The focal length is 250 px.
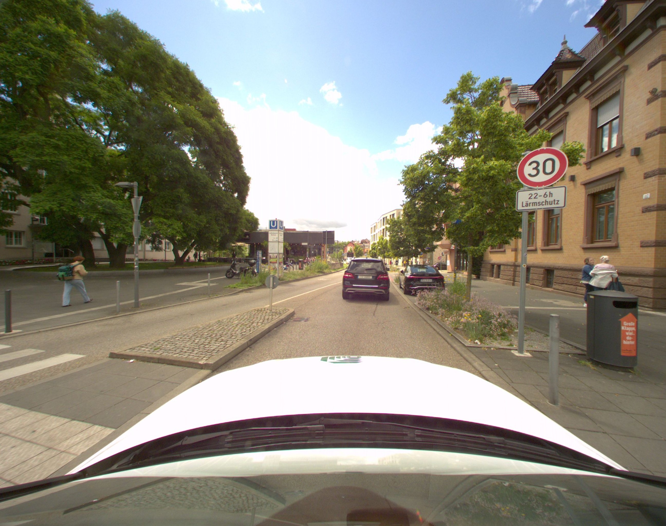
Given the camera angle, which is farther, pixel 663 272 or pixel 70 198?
pixel 70 198

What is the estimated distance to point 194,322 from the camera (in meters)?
6.23

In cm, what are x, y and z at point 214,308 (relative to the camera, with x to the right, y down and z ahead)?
(-404, 151, 814)

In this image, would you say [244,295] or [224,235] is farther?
[224,235]

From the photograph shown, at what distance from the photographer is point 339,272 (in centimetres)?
3113

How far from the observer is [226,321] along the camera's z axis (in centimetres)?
582

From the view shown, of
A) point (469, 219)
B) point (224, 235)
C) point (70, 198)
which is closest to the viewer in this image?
point (469, 219)

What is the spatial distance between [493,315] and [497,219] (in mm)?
2202

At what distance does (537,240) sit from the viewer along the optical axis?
13485 mm

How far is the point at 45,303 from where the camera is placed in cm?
810

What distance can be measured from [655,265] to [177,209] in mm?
21445

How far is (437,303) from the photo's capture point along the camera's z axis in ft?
24.2

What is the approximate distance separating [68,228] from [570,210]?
95.2 feet

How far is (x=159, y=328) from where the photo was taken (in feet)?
19.0

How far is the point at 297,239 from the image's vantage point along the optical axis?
34.8m

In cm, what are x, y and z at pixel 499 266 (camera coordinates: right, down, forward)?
(1159, 33, 1781)

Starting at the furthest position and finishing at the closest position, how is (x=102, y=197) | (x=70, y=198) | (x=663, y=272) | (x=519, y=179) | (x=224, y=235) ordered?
(x=224, y=235)
(x=102, y=197)
(x=70, y=198)
(x=663, y=272)
(x=519, y=179)

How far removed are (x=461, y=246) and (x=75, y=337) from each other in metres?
8.38

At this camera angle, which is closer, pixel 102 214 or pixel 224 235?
pixel 102 214

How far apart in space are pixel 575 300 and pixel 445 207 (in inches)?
266

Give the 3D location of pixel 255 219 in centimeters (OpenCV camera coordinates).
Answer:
(-1004, -506, 3034)

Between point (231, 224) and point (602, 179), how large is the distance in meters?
21.9

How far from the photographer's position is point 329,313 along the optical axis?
7.37 metres
